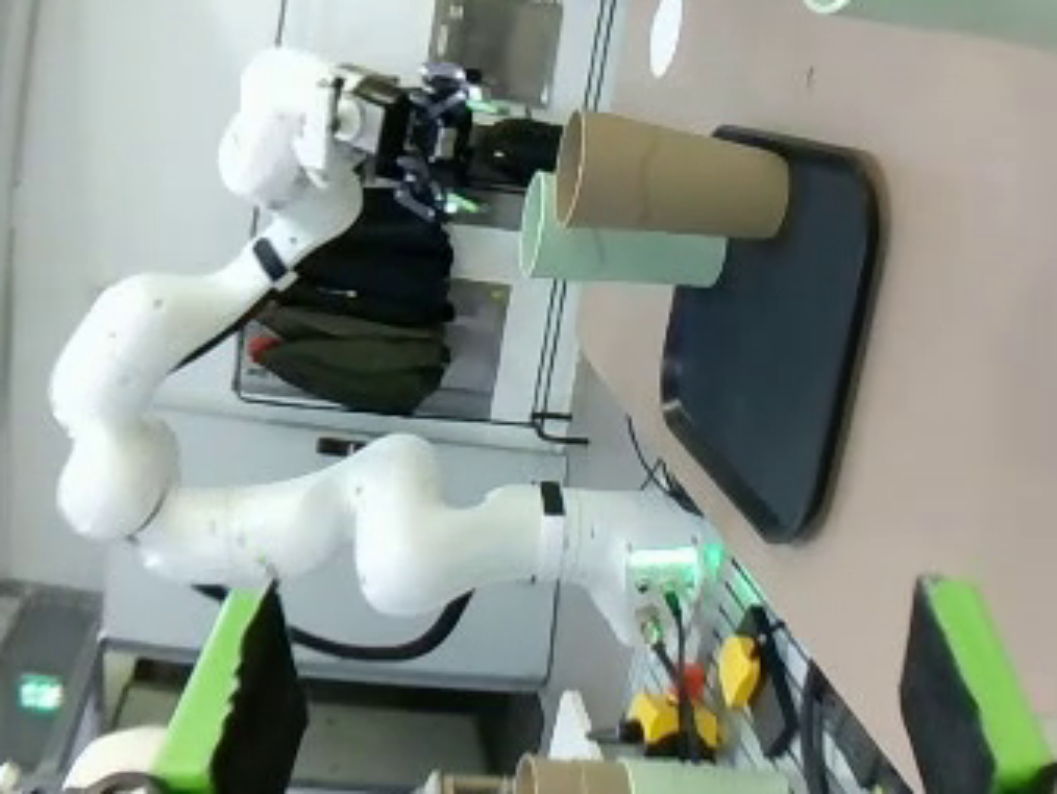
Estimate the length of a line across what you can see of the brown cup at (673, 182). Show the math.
True size ≈ 7.0 cm
Edge pixels: (670, 233), (676, 133)
Apparent size = √((676 − 670)² + (233 − 133)²) = 100 px
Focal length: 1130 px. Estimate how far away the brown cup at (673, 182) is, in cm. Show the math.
Distance from the camera = focal length × true size / apparent size = 1130 × 7.0 / 100 = 79.1 cm
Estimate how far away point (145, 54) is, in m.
4.281
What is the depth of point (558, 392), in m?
4.856
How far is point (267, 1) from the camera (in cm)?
431.1
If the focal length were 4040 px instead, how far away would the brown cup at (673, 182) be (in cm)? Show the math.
Distance from the camera = focal length × true size / apparent size = 4040 × 7.0 / 100 = 282.8 cm
